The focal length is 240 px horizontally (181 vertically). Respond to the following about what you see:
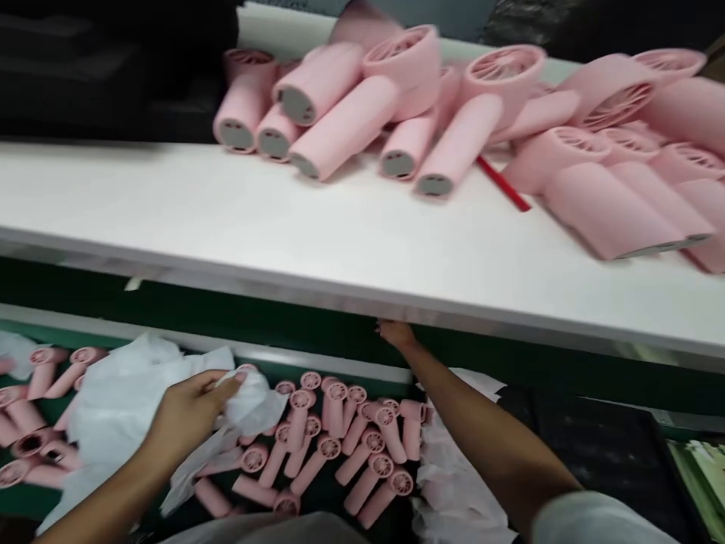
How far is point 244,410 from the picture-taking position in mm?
260

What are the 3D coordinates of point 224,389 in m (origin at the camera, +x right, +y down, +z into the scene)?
(-0.166, 0.187, 0.261)

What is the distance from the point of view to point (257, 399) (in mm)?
263

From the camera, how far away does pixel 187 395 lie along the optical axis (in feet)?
0.768

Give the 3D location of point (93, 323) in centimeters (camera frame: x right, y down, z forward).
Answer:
(-63.1, 16.3, 46.4)

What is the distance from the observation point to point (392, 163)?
0.531ft

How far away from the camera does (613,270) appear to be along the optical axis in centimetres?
16.6

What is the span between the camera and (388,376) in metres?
0.615

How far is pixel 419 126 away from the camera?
0.166 m

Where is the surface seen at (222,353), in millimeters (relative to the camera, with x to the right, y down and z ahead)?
(-296, 230, 461)

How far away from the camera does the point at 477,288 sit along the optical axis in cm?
15.4

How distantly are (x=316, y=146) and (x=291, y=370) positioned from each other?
1.892 feet

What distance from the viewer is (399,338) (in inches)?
18.97
